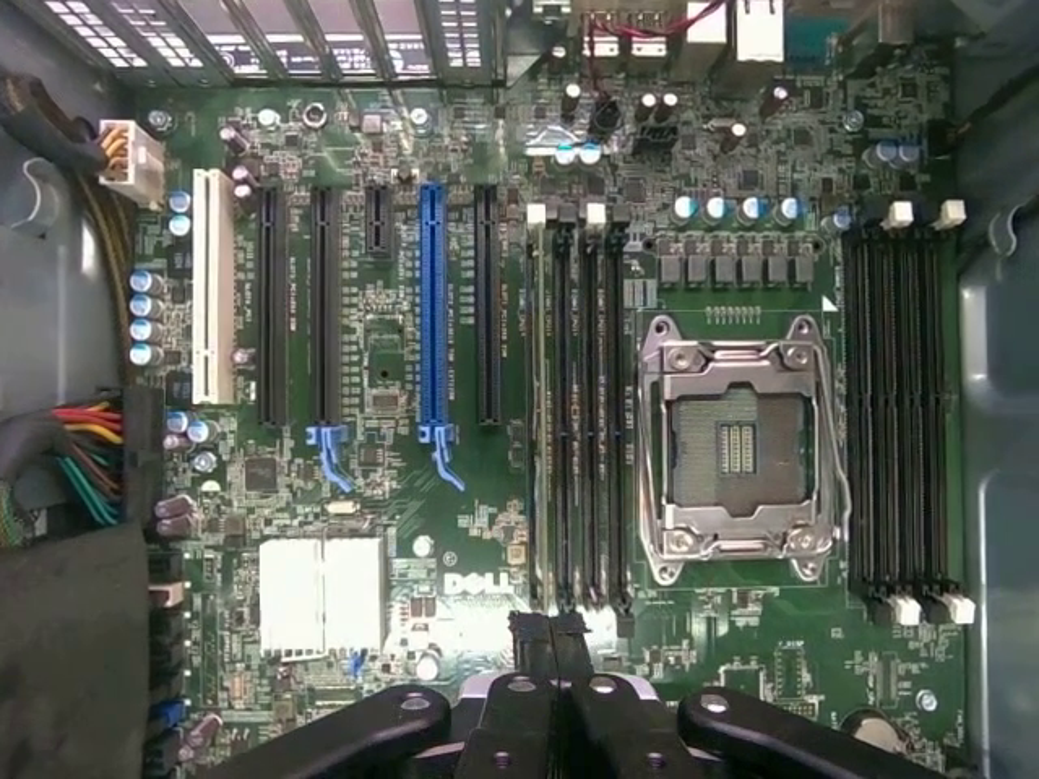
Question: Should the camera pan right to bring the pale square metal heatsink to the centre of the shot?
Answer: No

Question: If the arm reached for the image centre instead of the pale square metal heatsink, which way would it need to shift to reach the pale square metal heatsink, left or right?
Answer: Left

